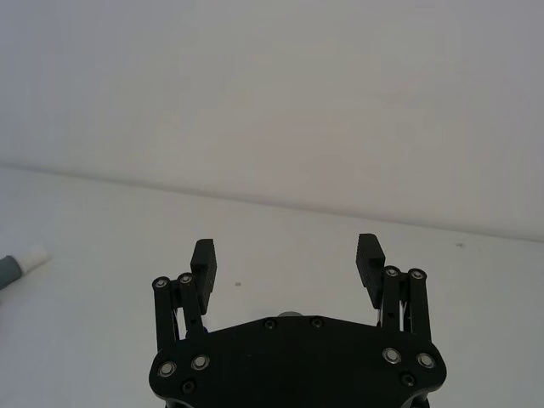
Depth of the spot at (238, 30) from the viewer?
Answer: Somewhere near 18.1 in.
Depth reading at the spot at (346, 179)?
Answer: That's 21.0 in.
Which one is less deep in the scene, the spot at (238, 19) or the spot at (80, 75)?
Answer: The nearer one is the spot at (238, 19).
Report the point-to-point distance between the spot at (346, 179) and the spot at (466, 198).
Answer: That's roughly 7.1 in.
